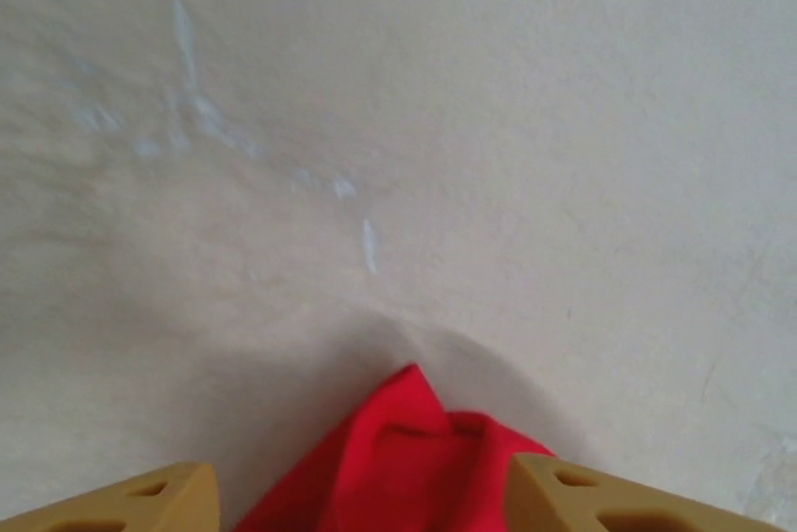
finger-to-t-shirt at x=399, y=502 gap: 48 mm
